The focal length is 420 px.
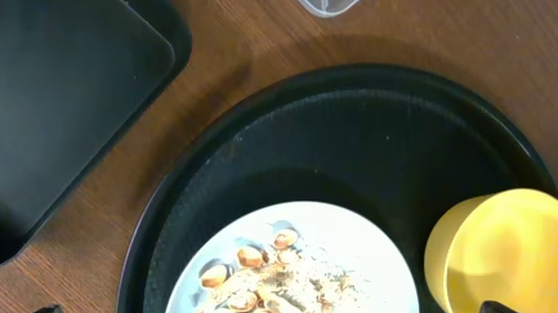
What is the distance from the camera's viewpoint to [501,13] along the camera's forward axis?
0.35 metres

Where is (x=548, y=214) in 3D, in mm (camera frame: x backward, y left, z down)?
(-313, -203, 44)

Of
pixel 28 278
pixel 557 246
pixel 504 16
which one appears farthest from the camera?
pixel 504 16

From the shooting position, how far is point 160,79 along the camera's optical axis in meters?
0.28

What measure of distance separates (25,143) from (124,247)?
0.09 m

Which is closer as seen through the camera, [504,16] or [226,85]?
[226,85]

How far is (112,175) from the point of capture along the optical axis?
277 millimetres

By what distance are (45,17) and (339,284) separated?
267mm

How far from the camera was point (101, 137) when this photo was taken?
273 millimetres

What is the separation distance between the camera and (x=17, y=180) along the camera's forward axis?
261 millimetres

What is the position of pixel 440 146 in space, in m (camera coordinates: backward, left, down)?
(-0.334, -0.128, -0.008)

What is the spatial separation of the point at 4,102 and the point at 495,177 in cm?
36.5

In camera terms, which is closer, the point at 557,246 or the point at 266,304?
the point at 266,304

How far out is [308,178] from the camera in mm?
309

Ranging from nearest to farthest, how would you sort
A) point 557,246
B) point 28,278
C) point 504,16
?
point 28,278
point 557,246
point 504,16

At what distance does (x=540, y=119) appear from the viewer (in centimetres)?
36.1

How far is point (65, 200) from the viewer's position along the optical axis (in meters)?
0.26

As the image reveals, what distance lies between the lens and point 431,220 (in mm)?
333

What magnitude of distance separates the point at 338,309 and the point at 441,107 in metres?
0.17

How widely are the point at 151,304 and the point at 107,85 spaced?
5.90 inches

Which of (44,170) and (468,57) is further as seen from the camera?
(468,57)

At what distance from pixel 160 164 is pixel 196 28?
0.314 ft

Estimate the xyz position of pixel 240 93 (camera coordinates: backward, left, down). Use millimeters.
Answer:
(-298, 27, -44)
